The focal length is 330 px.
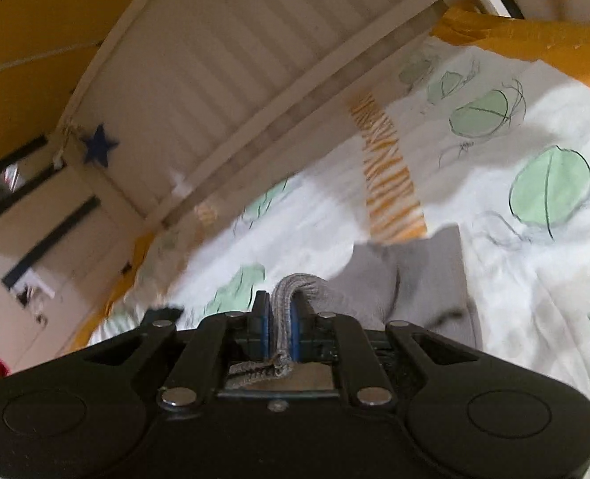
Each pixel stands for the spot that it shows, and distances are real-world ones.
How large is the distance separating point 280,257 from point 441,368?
2.144ft

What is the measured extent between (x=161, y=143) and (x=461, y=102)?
133.3cm

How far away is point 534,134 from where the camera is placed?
356 millimetres

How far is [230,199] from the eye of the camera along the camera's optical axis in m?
1.412

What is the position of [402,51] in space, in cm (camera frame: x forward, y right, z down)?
(100.1, 39.4, -66.5)

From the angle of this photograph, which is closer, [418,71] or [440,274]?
[440,274]

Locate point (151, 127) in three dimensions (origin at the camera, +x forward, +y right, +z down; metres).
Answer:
(1.405, -0.681, -0.531)

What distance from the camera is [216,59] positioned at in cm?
118.6

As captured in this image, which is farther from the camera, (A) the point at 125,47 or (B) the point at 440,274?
(A) the point at 125,47

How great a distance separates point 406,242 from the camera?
0.420 meters

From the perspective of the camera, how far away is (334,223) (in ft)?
2.109

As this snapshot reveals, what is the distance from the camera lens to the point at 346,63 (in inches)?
42.96

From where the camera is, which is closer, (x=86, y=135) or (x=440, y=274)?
(x=440, y=274)

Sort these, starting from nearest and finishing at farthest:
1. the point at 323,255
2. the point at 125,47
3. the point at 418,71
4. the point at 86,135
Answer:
1. the point at 323,255
2. the point at 418,71
3. the point at 125,47
4. the point at 86,135

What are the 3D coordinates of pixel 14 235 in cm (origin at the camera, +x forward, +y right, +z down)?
(106.1, -122.2, 0.2)

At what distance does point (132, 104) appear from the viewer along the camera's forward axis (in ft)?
4.417

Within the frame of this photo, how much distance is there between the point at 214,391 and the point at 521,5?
1.012 metres

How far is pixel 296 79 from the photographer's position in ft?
3.901

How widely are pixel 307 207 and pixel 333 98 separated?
0.603 m

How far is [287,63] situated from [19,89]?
1.107 meters

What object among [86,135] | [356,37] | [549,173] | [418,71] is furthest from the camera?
[86,135]

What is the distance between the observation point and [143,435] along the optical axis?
4.5 centimetres

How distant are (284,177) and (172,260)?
23.56 inches
